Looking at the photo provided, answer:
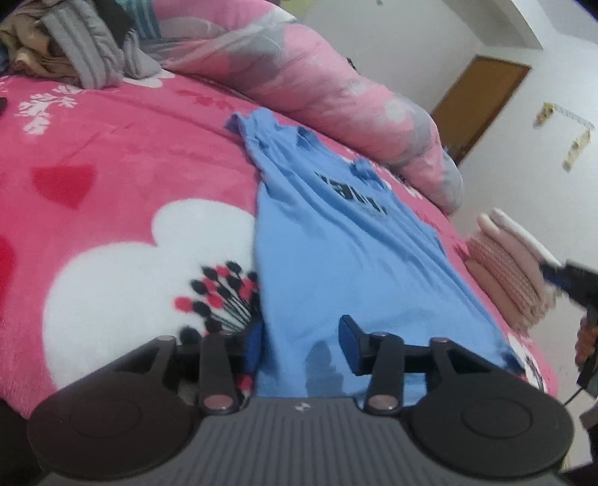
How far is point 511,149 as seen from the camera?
1.509 m

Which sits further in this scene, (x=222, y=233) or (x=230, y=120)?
(x=230, y=120)

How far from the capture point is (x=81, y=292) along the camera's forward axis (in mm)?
97

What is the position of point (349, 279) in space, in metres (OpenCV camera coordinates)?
(0.039, 0.019, 0.223)

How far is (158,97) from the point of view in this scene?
347 millimetres

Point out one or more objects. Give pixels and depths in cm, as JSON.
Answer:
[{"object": "pink blanket", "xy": [123, 157], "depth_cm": 18.7}, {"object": "rolled pink quilt", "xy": [329, 75], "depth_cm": 60.1}, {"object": "light blue T-shirt", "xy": [329, 239], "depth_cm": 25.5}]

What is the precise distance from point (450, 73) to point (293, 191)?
303.9 cm

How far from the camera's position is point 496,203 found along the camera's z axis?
155.7 cm

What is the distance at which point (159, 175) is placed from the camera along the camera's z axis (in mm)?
201

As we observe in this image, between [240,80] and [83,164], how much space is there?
557 millimetres

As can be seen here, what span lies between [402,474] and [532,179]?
80.98 inches

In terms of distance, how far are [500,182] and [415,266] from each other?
1.851m

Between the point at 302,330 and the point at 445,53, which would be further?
the point at 445,53

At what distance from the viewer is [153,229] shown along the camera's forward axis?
0.520 ft

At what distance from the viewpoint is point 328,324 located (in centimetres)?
17.2

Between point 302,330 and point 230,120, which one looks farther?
point 230,120

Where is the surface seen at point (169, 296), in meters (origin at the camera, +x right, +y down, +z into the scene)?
(-0.066, 0.021, 0.130)

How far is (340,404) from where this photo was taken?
61 millimetres
